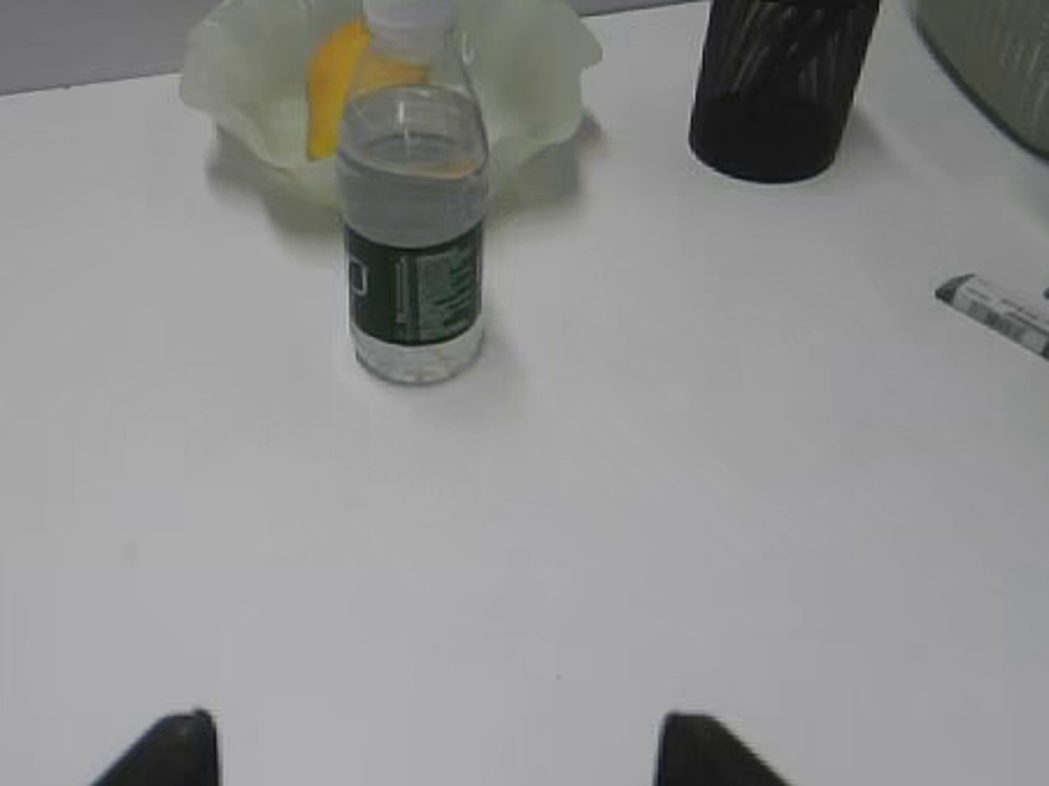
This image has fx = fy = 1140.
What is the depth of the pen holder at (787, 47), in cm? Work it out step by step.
True size ≈ 7.5 cm
Edges: (702, 54), (855, 84)
Size in the image = √((855 − 702)² + (84 − 54)²) = 156 px
Depth = focal length × true size ÷ size in the image = 1140 × 7.5 ÷ 156 = 54.8 cm
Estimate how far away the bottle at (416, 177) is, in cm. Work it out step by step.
True size ≈ 5.7 cm
Edges: (338, 177), (487, 177)
Size in the image = 487 − 338 = 149 px
Depth = focal length × true size ÷ size in the image = 1140 × 5.7 ÷ 149 = 43.6 cm
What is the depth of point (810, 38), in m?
0.537
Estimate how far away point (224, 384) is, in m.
0.500
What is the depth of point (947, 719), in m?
0.387
